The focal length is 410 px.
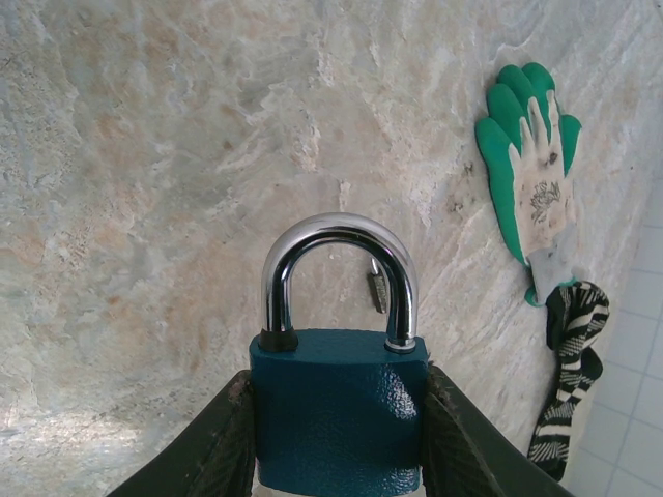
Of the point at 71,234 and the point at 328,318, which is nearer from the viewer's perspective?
the point at 71,234

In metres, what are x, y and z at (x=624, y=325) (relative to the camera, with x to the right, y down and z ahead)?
(0.438, 0.112, 0.599)

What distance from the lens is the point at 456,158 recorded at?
1.023ft

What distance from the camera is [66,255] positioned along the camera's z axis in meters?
0.176

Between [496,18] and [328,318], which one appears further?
[496,18]

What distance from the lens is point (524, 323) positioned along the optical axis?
0.403 metres

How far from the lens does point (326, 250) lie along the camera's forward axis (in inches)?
10.02

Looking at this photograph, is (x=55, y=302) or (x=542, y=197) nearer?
(x=55, y=302)

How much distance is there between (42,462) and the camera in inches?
7.14

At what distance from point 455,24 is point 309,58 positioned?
131 millimetres

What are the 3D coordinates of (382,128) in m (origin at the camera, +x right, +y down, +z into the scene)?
(0.034, -0.080, 0.266)

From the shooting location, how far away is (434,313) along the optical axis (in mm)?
322

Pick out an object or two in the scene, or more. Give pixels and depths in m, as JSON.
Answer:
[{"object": "black-and-white striped sock", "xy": [570, 362], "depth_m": 0.434}, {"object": "chrome shackle", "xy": [339, 233], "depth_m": 0.082}]

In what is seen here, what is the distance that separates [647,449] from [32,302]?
0.710m

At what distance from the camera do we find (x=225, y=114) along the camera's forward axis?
0.207 m

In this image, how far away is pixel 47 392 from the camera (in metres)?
0.179

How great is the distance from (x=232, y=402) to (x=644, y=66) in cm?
62.1

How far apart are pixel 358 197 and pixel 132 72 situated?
5.61 inches
